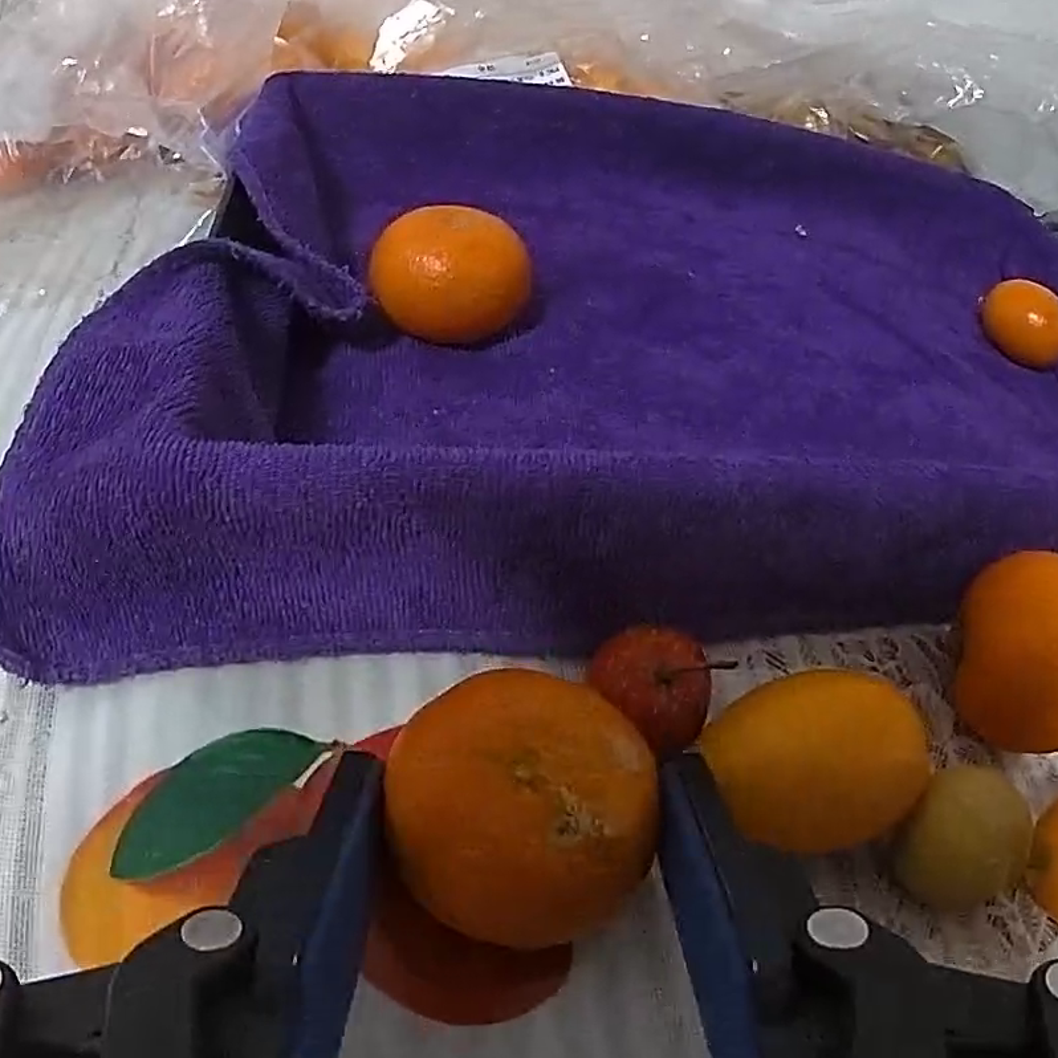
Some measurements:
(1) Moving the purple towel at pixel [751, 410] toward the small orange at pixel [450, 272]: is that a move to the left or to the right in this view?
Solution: left
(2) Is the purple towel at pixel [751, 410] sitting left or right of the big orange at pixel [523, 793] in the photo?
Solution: right
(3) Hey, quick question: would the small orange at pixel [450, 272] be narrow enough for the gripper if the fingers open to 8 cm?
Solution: yes
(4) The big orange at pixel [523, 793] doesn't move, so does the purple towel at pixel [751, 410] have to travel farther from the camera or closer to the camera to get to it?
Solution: closer
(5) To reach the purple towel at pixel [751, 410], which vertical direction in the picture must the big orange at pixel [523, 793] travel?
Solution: up
